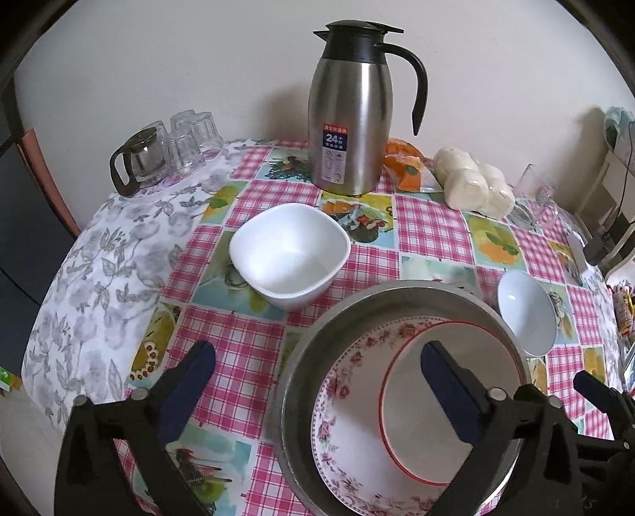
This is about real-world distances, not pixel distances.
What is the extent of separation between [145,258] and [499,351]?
0.428 meters

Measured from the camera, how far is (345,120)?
0.900ft

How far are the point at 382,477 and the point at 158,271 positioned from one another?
352 millimetres

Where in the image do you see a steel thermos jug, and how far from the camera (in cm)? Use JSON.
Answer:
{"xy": [351, 111], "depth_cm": 26.4}

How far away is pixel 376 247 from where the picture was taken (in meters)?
0.311

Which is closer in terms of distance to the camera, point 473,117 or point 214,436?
point 214,436

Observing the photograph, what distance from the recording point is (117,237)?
0.327 m

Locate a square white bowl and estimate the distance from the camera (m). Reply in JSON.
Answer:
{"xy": [289, 254], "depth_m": 0.300}

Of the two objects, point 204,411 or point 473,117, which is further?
point 473,117

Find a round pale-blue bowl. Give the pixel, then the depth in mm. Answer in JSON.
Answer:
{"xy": [524, 313], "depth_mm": 232}

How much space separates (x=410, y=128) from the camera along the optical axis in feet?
1.415

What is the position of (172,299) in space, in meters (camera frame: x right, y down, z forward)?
(-0.178, 0.033, 0.264)

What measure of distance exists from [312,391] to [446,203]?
0.357 m

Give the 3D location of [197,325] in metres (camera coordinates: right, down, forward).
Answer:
(-0.134, 0.059, 0.247)

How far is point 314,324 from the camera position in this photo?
0.193 metres

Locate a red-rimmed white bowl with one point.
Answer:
(436,420)

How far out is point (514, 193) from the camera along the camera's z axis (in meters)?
0.346

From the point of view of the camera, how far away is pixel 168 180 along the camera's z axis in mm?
386

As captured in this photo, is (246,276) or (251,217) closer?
(246,276)

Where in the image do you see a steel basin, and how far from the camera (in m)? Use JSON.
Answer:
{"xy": [397, 293], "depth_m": 0.207}

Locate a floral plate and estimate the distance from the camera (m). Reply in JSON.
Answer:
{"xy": [341, 428], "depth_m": 0.164}

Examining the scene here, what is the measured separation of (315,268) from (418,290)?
12.7 cm

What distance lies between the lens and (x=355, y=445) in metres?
0.157
